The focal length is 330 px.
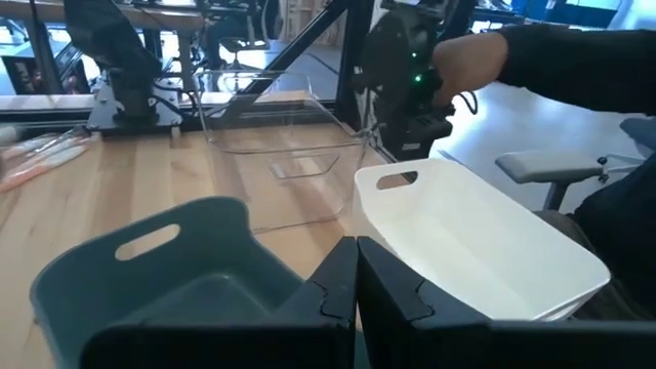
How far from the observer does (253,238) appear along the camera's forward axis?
0.282 m

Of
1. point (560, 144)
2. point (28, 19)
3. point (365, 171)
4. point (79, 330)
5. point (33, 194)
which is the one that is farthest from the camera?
point (560, 144)

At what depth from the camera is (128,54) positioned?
0.457 m

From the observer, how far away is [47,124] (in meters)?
0.483

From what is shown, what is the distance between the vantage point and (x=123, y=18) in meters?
0.446

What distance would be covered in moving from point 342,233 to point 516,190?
87.27 inches

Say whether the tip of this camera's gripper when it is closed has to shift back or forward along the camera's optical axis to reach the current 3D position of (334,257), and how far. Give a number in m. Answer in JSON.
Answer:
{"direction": "back", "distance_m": 0.023}

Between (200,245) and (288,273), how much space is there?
8.4 cm

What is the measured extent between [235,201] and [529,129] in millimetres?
3607

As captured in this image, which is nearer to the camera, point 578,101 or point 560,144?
point 578,101

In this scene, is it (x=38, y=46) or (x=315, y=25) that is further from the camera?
(x=38, y=46)

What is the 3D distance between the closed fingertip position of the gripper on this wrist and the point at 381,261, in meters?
0.026

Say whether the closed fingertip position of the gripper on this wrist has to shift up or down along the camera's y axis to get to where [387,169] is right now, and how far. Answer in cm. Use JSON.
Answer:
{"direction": "up", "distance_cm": 3.8}

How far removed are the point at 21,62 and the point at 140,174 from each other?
222.0cm

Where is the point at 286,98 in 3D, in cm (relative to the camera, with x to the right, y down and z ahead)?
(-7.9, -16.0, 59.9)

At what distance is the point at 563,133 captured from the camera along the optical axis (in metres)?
3.237

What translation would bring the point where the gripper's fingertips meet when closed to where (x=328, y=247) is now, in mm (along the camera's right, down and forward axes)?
(-12, 46, 250)

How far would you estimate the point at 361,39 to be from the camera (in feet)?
1.888

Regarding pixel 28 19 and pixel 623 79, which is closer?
pixel 623 79

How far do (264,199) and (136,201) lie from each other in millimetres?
147

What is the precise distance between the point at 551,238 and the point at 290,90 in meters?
0.458

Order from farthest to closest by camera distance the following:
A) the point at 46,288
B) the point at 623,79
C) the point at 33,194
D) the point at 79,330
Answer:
the point at 623,79 > the point at 33,194 > the point at 79,330 > the point at 46,288

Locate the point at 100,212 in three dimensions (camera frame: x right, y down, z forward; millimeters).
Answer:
(-251, 28, 360)

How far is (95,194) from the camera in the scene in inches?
15.18

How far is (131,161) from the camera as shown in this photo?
0.453 m

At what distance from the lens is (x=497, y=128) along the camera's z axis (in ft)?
10.303

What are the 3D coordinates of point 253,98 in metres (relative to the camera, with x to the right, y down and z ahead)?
(-0.130, -0.151, 0.564)
